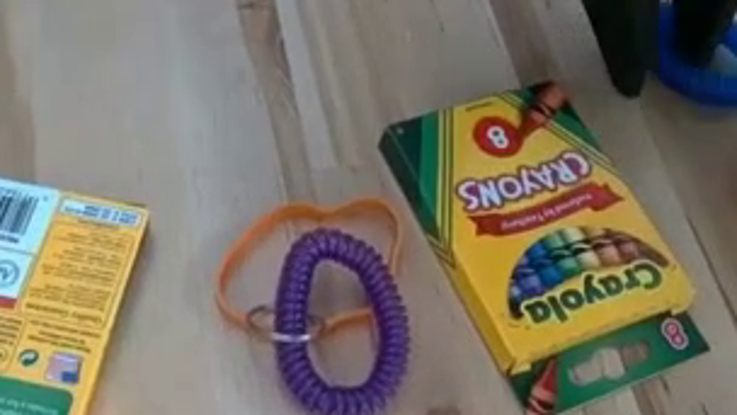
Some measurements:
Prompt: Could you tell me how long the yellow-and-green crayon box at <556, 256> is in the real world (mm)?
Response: Approximately 112 mm.

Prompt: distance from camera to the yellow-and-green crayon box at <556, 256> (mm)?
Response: Approximately 258 mm.

